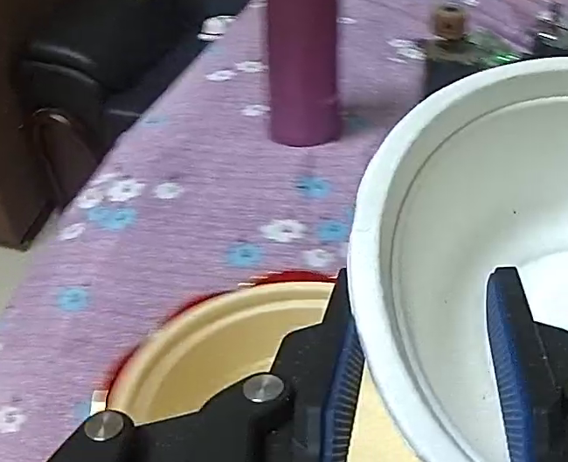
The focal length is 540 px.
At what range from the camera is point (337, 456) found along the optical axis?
79 mm

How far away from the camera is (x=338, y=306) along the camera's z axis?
11.1 centimetres

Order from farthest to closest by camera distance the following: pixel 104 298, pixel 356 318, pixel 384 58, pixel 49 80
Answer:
pixel 49 80
pixel 384 58
pixel 104 298
pixel 356 318

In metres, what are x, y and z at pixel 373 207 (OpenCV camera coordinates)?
(0.020, -0.005, 0.120)

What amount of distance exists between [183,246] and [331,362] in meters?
0.28

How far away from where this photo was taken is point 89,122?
4.283ft

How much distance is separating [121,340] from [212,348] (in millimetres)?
107

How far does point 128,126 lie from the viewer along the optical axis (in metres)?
1.26

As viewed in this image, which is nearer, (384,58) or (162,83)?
(384,58)

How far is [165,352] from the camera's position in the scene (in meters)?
0.21

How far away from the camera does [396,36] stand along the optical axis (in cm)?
59.2

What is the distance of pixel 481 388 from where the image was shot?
0.426 ft

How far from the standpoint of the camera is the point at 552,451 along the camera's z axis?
0.07 meters

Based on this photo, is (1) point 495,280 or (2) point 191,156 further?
(2) point 191,156

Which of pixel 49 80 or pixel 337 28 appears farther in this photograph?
pixel 49 80

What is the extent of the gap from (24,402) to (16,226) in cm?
133.3

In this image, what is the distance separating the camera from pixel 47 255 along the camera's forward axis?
0.36m

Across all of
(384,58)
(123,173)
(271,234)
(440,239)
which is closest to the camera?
(440,239)

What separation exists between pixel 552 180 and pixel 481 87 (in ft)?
0.14

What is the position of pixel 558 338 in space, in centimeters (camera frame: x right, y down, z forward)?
(4.9, 2.1, 8.8)

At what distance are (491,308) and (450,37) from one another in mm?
393

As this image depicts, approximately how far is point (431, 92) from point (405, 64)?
9.6 centimetres

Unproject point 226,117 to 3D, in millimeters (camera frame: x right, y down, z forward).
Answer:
(-53, -99, 475)
